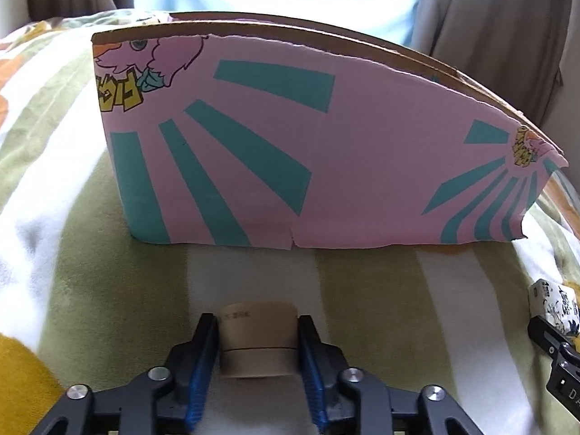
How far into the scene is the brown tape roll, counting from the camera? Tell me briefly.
Somewhere near 0.096 m.

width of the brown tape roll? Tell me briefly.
Roughly 0.030 m.

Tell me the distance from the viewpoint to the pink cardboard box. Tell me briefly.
Estimated at 0.103 m.

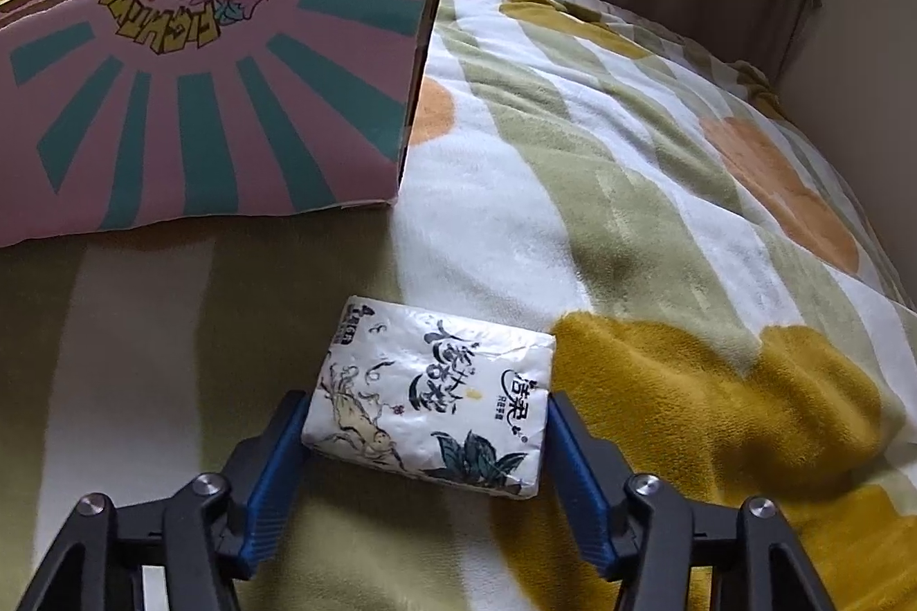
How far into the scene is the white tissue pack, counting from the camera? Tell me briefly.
Somewhere near 0.105 m.

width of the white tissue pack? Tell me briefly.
Roughly 0.060 m.

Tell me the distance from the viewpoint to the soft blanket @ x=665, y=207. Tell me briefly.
Estimated at 0.184 m.

